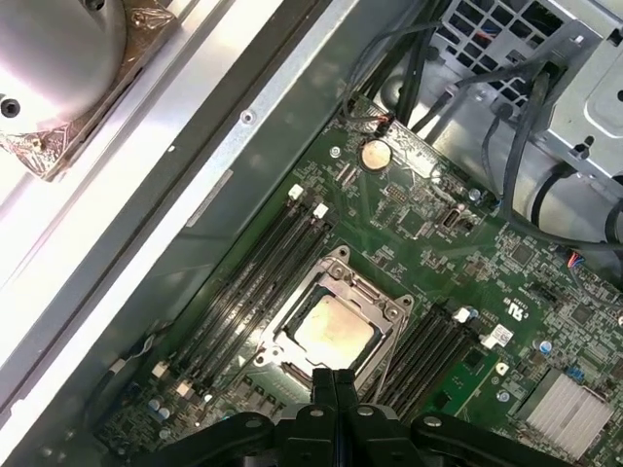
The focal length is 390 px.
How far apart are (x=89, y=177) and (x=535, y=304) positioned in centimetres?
33.9

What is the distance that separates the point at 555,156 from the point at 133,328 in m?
0.30

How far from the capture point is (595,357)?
0.866 ft

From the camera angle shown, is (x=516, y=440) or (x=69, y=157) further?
(x=69, y=157)

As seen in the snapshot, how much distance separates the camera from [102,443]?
0.27 metres

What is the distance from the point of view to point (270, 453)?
0.340ft

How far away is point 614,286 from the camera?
277mm

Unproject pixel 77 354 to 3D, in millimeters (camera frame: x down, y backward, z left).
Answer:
(36, -119, 72)

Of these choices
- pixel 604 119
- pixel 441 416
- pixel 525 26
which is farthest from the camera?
pixel 525 26

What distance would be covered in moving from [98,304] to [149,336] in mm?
138

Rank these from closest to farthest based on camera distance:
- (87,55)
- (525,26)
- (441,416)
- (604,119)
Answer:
(441,416)
(604,119)
(525,26)
(87,55)

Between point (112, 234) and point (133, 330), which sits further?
point (133, 330)

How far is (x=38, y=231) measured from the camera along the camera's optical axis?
293 millimetres

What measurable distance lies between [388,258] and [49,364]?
20.2cm

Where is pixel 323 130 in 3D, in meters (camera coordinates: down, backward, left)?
(-0.074, -0.266, -0.010)

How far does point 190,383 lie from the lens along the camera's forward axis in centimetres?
25.3

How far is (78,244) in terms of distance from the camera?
294 mm

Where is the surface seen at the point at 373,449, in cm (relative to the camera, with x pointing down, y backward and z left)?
(5.1, -9.3, -1.6)

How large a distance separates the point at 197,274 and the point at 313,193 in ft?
0.31

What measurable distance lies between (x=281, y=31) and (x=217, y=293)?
186mm

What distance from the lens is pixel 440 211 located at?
0.873ft

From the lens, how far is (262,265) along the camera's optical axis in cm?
26.4

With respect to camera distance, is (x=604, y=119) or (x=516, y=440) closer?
(x=604, y=119)
